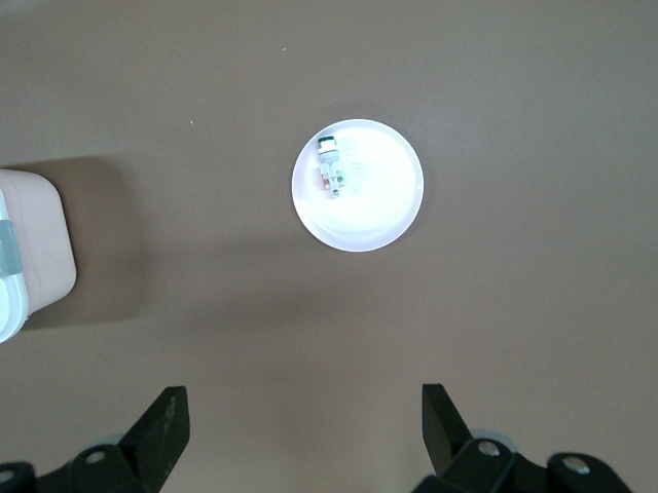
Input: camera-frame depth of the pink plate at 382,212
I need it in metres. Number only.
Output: 0.580
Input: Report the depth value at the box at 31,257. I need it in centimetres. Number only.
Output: 51.3
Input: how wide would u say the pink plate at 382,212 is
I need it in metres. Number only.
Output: 0.187
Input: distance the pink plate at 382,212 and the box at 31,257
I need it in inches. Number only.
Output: 18.7
